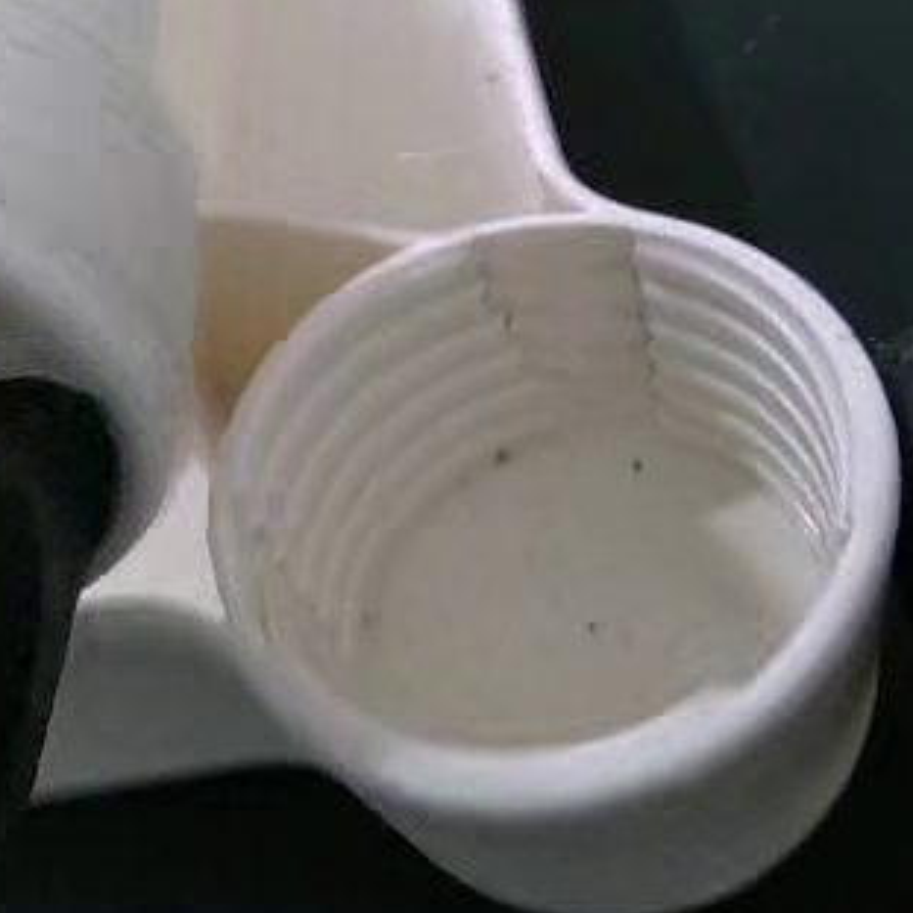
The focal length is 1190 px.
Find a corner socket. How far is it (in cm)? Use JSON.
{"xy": [573, 529], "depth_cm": 12.3}
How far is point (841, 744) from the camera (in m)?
0.09
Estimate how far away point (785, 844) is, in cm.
9.8
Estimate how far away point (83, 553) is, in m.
0.09
